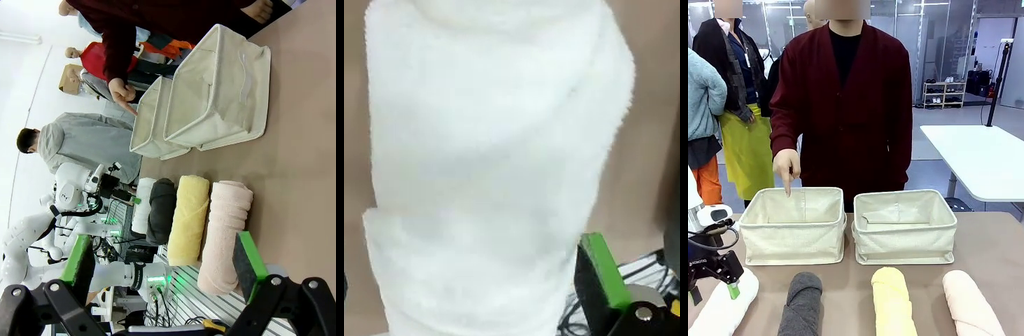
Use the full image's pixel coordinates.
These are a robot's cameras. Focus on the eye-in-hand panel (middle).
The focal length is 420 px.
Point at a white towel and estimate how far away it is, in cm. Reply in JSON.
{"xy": [490, 148], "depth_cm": 10.6}
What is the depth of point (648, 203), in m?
0.259
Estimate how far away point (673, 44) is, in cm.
19.6
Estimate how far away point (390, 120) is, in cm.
11.3
